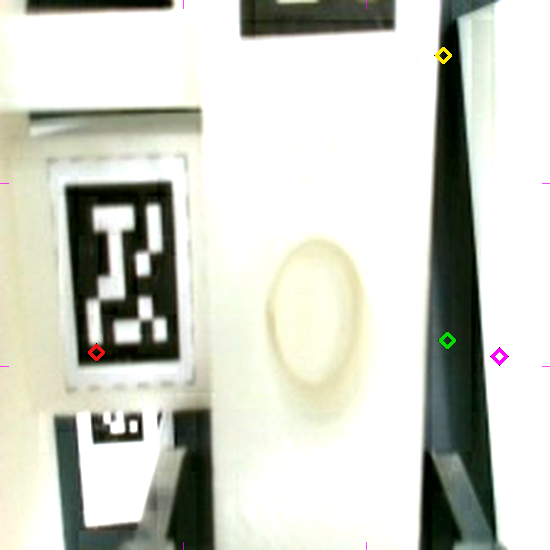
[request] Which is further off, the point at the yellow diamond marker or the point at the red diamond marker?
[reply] the point at the yellow diamond marker
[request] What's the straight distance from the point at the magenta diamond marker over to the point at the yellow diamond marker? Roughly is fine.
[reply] 3 in
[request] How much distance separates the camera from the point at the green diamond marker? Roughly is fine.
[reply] 7 in
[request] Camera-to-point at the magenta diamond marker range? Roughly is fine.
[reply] 7 in
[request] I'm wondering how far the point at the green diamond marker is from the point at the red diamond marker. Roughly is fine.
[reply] 6 in
